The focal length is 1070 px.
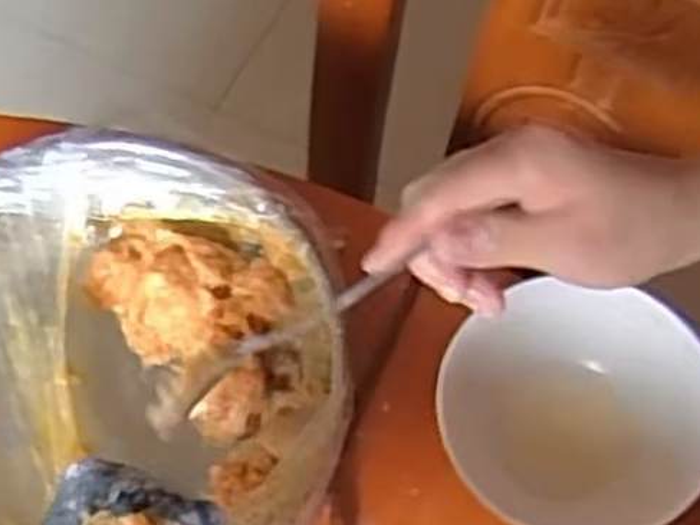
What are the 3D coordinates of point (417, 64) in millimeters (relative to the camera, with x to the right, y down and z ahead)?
(46, -138, 745)

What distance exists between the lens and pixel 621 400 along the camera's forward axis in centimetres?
55.7

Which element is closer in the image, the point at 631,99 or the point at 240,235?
the point at 240,235

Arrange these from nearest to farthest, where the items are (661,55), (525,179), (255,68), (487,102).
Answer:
(525,179) < (661,55) < (487,102) < (255,68)

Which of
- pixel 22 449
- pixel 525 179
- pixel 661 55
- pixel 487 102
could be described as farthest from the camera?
pixel 487 102

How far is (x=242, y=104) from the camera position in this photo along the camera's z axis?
5.090ft

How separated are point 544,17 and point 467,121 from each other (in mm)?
118

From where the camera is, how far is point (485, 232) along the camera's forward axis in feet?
1.369

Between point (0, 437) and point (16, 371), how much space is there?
38 millimetres

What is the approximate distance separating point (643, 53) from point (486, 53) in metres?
0.111

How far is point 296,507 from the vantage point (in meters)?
0.505

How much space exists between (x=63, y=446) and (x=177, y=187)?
0.148 m

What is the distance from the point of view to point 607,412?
0.559 metres

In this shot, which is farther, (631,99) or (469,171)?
(631,99)

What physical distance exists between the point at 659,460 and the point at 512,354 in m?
0.088

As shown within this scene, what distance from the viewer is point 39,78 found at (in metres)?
1.609

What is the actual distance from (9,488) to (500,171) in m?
0.289

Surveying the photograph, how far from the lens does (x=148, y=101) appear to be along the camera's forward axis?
62.28 inches

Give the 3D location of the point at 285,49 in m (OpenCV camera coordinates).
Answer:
(-0.094, -0.308, 1.543)

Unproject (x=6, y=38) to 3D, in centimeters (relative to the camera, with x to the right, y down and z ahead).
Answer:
(-52.1, -34.0, 159.5)

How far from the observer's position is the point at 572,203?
41.4cm

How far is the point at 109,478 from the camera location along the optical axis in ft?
1.426
